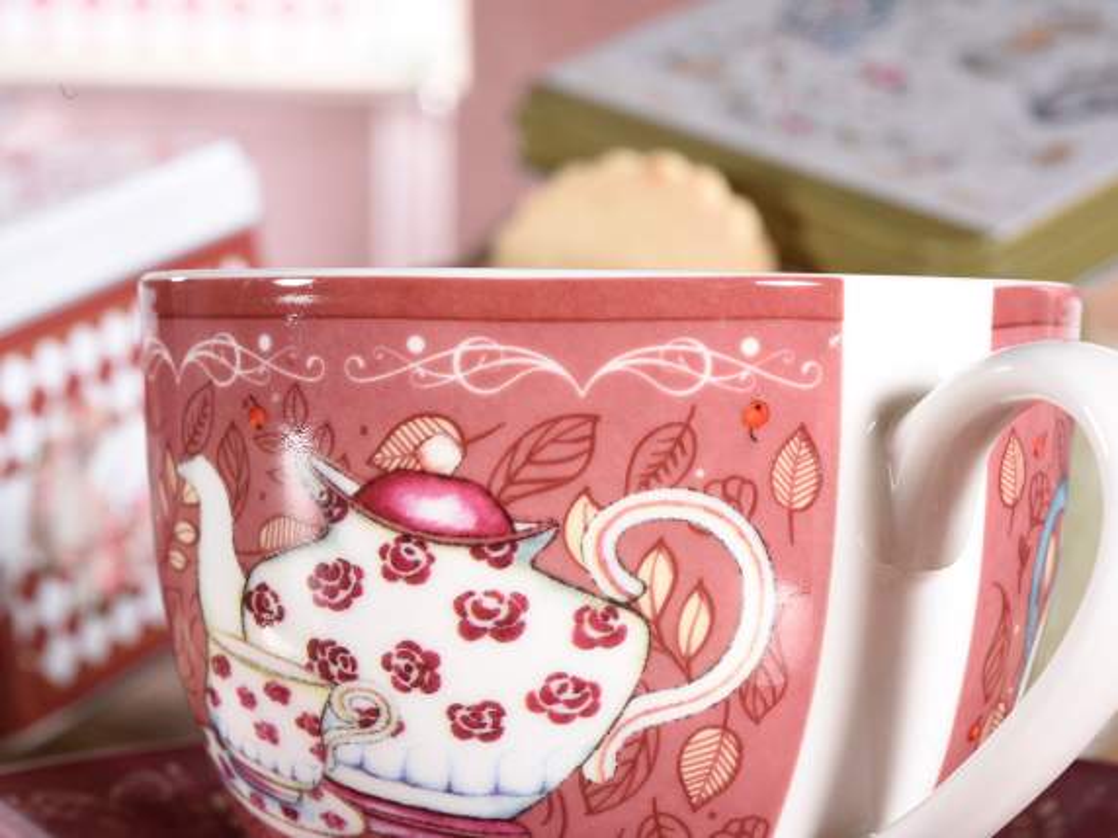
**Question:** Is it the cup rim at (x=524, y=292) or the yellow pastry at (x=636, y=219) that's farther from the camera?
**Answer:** yellow pastry

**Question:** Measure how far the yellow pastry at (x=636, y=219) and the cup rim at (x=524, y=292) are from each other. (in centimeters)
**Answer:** 19

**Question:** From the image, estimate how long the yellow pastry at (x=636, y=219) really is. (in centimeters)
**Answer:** 5

